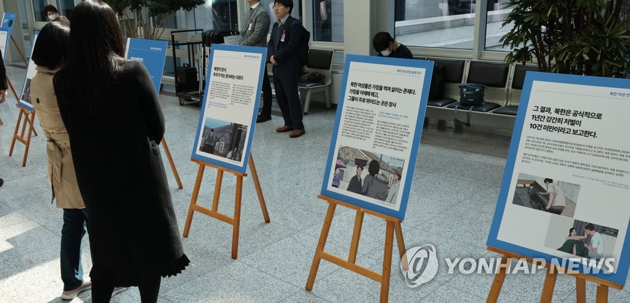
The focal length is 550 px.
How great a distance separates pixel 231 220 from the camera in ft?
11.9

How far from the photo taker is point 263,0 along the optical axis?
9.03 metres

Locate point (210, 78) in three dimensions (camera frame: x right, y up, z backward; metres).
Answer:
(-0.73, 0.51, -3.80)

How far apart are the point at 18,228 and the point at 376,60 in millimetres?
3068

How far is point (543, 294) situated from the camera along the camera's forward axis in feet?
7.25

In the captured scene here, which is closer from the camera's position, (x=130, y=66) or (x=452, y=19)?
(x=130, y=66)

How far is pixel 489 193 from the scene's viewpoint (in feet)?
15.0

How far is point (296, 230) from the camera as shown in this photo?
397cm

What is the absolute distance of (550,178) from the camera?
2.20 metres

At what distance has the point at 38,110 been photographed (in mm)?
2762

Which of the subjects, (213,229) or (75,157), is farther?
(213,229)

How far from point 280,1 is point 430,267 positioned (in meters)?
4.03

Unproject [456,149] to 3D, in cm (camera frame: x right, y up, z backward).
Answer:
(152, 2, -587)

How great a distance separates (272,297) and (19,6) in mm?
14862

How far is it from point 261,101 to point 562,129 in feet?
22.5

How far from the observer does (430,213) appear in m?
4.19

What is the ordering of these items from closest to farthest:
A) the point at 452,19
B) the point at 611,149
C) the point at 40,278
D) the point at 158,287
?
1. the point at 611,149
2. the point at 158,287
3. the point at 40,278
4. the point at 452,19

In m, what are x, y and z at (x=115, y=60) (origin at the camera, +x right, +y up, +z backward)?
(-0.80, 0.37, -2.21)

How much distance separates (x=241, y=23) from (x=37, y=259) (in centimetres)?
593

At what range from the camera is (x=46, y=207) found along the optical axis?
454 cm

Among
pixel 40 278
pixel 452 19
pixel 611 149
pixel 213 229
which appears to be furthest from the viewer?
pixel 452 19

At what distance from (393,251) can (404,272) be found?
41 cm

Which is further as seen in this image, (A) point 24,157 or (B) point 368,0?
(B) point 368,0
